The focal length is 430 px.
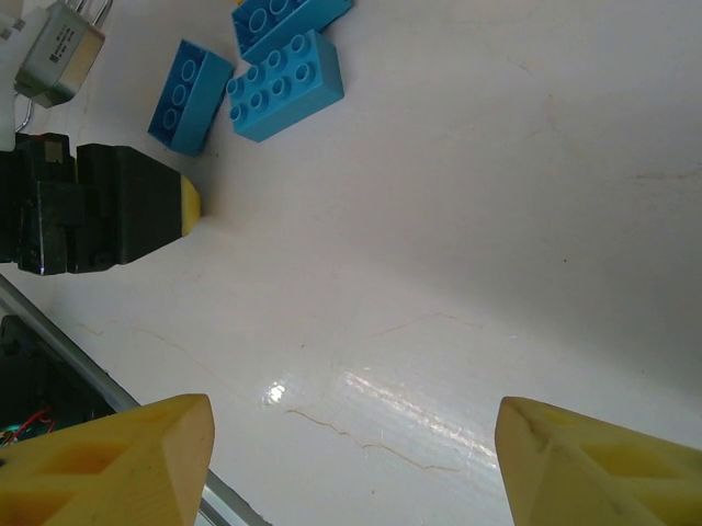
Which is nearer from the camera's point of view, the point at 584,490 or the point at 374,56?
the point at 584,490

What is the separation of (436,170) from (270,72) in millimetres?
107

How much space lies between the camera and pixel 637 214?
0.490ft

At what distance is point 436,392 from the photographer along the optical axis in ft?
0.61

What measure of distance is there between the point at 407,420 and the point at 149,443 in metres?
0.14

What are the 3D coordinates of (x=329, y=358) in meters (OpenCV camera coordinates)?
(-0.010, 0.049, 0.219)

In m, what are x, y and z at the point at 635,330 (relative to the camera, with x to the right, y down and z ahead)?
(0.099, 0.023, 0.148)

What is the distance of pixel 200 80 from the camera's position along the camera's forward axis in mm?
257

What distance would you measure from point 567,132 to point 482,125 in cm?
3.4

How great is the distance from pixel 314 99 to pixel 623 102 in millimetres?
136

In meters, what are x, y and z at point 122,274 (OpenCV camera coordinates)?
(-0.176, 0.009, 0.332)

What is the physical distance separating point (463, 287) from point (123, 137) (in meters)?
0.30

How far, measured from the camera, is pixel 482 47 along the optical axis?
184 mm

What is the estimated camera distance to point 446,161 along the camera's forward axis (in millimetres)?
190

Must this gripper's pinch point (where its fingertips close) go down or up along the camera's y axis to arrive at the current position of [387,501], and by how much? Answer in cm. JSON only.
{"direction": "down", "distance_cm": 7.5}

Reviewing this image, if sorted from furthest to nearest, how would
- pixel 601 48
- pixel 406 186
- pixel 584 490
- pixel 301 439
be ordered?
1. pixel 301 439
2. pixel 406 186
3. pixel 601 48
4. pixel 584 490

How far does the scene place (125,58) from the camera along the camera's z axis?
1.152 feet

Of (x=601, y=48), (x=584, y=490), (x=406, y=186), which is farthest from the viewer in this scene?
(x=406, y=186)

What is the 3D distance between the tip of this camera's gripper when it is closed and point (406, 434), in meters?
0.11

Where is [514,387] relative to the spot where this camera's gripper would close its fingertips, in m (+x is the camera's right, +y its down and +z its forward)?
(0.064, 0.015, 0.074)

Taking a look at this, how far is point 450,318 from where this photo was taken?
0.18m

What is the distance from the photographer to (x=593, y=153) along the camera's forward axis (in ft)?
0.52

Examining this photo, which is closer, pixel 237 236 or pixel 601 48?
pixel 601 48

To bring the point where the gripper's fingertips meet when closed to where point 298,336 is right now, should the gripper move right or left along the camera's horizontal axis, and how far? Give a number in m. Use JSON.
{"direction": "left", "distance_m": 0.028}

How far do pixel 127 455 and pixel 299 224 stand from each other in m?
0.18

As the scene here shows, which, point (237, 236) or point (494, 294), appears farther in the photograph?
point (237, 236)

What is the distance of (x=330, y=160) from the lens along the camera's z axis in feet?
0.74
